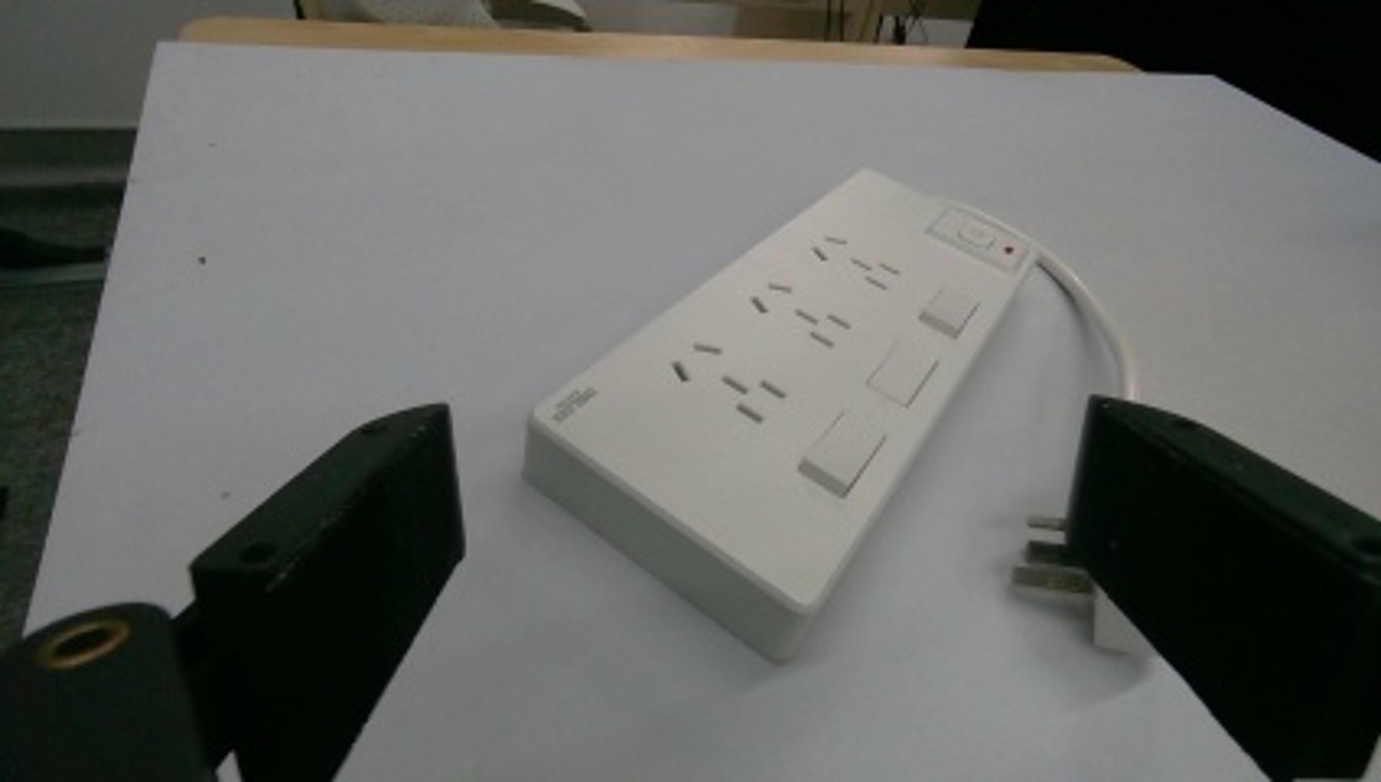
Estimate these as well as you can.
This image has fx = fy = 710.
is the power strip thinner than 20 cm across
Answer yes or no.
yes

